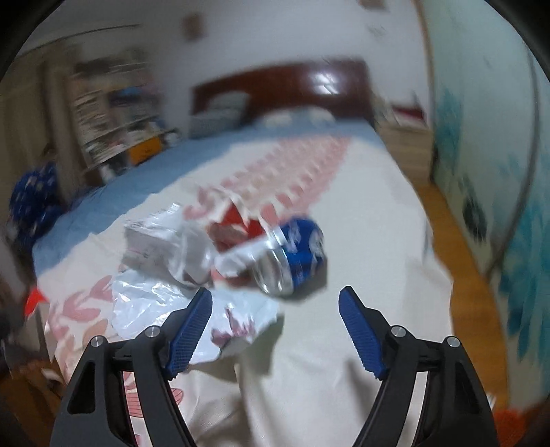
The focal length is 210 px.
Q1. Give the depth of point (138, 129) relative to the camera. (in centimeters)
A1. 189.1cm from the camera.

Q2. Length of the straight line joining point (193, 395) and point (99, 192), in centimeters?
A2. Somewhere around 148.8cm.

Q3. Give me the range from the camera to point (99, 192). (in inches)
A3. The depth is 40.5in.

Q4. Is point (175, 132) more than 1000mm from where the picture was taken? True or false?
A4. True

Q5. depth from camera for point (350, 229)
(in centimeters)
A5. That's 31.9cm.

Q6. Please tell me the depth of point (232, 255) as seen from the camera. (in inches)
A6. It's roughly 9.4in from the lens.

